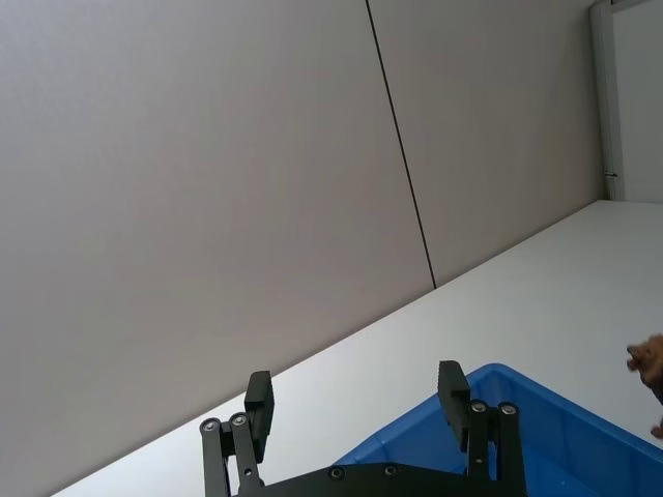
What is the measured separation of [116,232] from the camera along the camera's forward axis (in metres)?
0.43

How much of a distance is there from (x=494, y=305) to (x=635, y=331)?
0.528 feet

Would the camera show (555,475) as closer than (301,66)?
Yes

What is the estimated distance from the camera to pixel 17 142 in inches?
15.33

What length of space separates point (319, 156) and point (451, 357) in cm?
29.9

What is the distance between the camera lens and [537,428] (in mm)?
317

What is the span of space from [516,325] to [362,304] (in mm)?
208

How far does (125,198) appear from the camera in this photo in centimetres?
43.6

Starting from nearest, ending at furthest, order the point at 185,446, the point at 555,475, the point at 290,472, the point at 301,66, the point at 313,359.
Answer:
the point at 555,475
the point at 290,472
the point at 185,446
the point at 301,66
the point at 313,359

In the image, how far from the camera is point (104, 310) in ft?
1.44

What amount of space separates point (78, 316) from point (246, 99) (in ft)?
1.00

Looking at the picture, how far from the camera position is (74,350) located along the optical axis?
43.1cm

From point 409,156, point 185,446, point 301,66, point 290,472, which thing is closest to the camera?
point 290,472

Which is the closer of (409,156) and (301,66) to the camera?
(301,66)

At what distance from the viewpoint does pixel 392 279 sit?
0.62m

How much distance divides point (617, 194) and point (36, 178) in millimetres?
884

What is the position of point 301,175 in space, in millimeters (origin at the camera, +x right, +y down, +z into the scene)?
(-40, -87, 529)

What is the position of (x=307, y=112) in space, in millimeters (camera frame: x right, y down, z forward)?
(-33, -166, 521)

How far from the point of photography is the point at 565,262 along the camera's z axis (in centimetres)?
61.6

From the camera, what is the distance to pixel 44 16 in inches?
15.45

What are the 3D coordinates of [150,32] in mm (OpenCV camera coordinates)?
(-195, -225, 433)

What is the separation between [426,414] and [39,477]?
0.42m

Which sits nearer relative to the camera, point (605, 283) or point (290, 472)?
point (290, 472)
